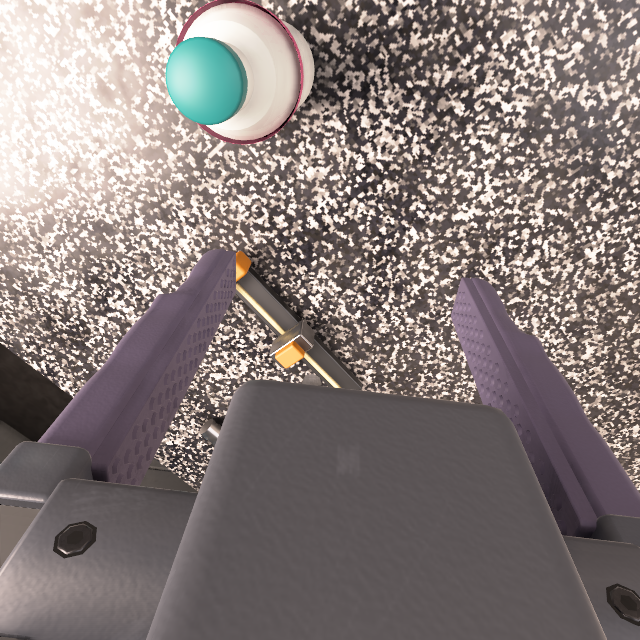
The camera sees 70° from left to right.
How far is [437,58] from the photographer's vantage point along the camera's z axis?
0.311 meters

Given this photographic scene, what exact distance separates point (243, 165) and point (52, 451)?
0.314 meters

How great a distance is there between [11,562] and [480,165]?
1.187ft

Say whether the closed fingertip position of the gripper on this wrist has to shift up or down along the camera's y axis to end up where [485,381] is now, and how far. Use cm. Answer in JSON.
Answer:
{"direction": "down", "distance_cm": 3.0}

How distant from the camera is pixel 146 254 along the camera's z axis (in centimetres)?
39.9

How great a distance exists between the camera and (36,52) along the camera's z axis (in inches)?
12.77

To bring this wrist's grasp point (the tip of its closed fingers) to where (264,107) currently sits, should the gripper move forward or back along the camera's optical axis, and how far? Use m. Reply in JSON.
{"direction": "forward", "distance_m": 0.041}

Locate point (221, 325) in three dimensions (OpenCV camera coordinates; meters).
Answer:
(-0.093, 0.005, 0.431)

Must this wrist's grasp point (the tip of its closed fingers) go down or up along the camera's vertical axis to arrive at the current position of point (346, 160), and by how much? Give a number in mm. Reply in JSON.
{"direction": "up", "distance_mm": 109}

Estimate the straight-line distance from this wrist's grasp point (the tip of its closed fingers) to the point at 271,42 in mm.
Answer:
121

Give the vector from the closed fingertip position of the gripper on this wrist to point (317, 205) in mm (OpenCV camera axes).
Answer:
(-12, -79, 200)

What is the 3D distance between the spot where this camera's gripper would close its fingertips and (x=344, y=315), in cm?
25.0

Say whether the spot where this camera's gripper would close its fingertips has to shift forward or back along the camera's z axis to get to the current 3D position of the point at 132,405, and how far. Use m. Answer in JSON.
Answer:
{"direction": "back", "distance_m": 0.077}

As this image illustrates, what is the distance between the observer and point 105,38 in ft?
1.041

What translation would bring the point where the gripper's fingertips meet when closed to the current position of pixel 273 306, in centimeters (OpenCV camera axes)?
(-5.1, 0.1, 23.8)

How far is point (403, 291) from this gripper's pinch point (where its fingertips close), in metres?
0.243

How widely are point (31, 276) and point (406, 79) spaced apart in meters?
0.363

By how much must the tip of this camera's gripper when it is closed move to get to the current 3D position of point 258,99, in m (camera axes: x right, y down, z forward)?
(-0.037, -0.085, 0.035)

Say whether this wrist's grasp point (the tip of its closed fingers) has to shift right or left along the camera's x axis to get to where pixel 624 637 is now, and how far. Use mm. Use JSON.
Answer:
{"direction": "right", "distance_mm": 25}

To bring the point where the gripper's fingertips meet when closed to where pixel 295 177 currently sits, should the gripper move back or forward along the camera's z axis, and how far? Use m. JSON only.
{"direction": "forward", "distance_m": 0.190}
